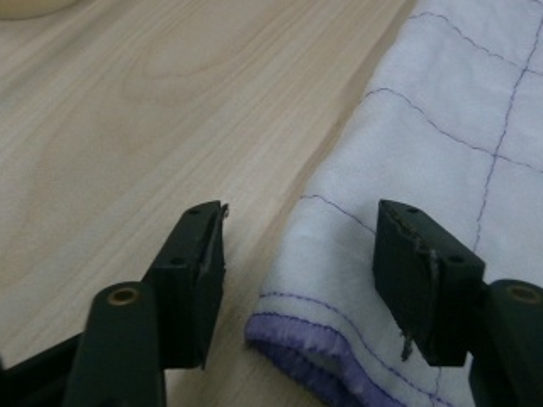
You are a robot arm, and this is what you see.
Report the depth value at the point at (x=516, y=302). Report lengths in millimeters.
Looks like 60 mm.

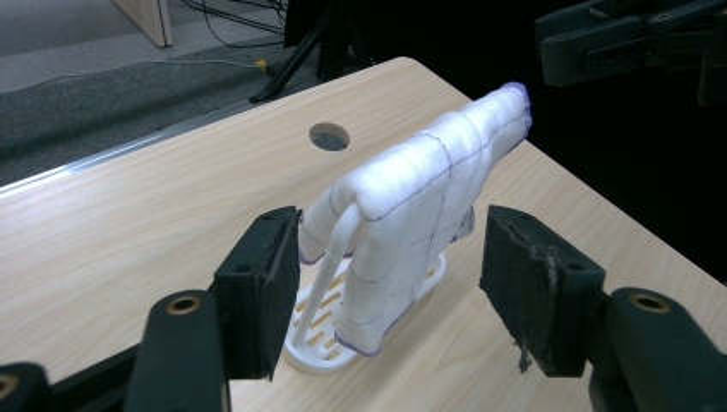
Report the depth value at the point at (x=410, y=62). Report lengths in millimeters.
Looks like 596 mm.

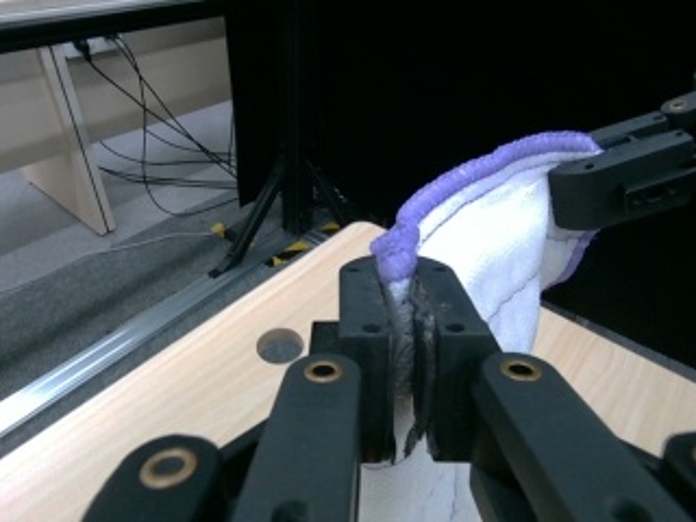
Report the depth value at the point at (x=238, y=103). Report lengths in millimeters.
Looks like 1374 mm.

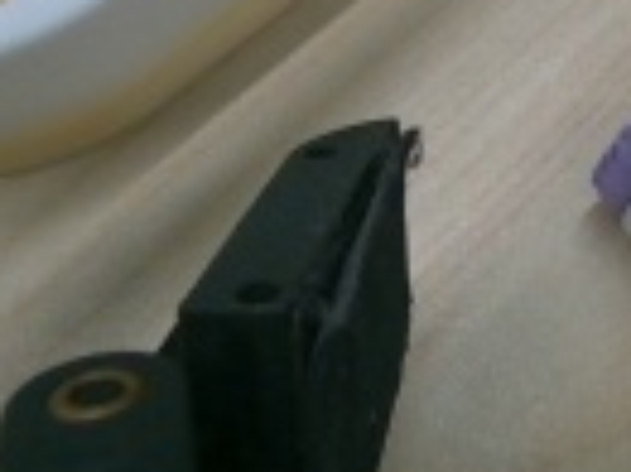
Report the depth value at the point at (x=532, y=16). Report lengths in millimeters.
Looks like 140 mm.

